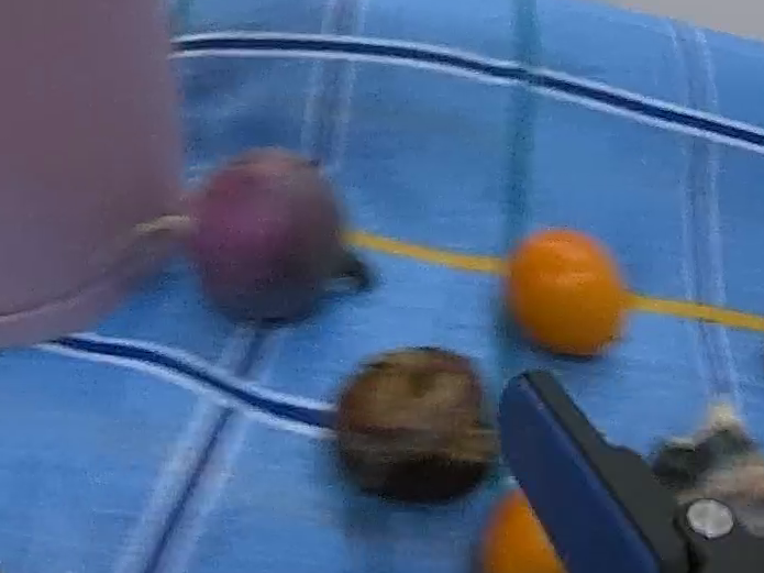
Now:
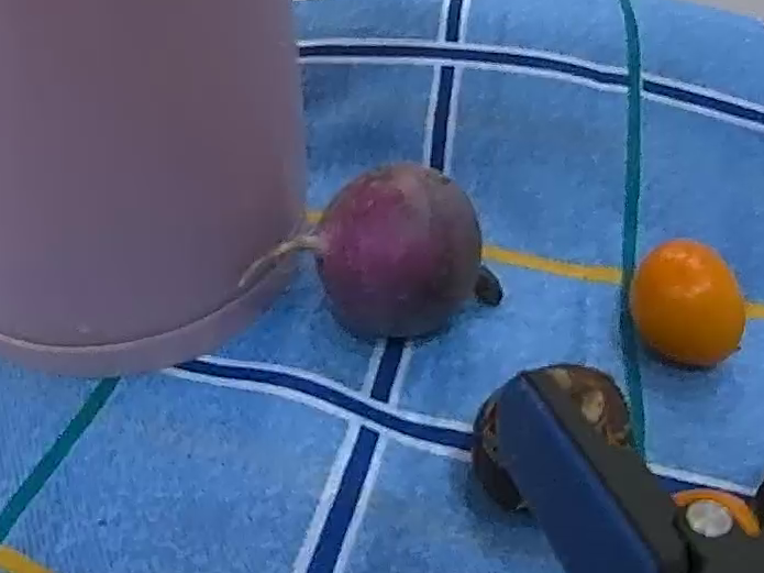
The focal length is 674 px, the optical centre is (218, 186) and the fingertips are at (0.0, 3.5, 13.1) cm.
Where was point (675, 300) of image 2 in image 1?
[548, 289]
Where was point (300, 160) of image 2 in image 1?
[175, 147]
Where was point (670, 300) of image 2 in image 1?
[543, 289]
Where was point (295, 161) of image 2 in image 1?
[168, 148]
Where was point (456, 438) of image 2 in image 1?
[314, 416]
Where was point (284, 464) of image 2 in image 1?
[139, 435]
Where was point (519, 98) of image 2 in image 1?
[408, 91]
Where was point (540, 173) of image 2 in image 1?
[425, 164]
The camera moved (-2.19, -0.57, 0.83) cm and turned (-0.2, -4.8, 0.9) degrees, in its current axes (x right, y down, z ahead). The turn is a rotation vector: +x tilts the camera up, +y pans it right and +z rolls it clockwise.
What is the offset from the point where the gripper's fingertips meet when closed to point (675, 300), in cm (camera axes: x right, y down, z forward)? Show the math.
Same point in image 1: (548, 289)
Lens distortion: too large to triangulate
Depth by eye ≈ 16.2 cm
Right of the camera ≈ 13.4 cm
Down from the camera ≈ 3.4 cm
Offset = (right, down, depth) - fingertips = (13.4, 3.4, 16.2) - (0.0, 3.5, 13.1) = (13.4, -0.1, 3.1) cm
Between the fingers? no
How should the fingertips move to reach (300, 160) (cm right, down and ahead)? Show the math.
Same point in image 1: (175, 147)
Lens distortion: small
With the camera's turn undone = (175, 147) rotated by (0.2, 4.8, -0.9) degrees = (231, 145)
Shift in x = 231 - 300 = -69 px
Pixels from centre = 231 - 218 = 13 px
Depth = (focal length · move right - pixels from centre · move ahead) / shift = (674 · (-2.19) - 13 · 0.83) / (-69) = (-1476.06 - 10.79) / (-69) = -1486.85 / (-69) = 21.5 cm
Right of the camera = (x - centre x) · depth / focal length = (300 - 218) · 21.5 / 674 = 2.6 cm
Down from the camera = (y - centre y) · depth / focal length = (160 - 186) · 21.5 / 674 = -0.8 cm
Offset = (right, down, depth) - fingertips = (2.6, -0.8, 21.5) - (0.0, 3.5, 13.1) = (2.6, -4.3, 8.4) cm
Between the fingers? no
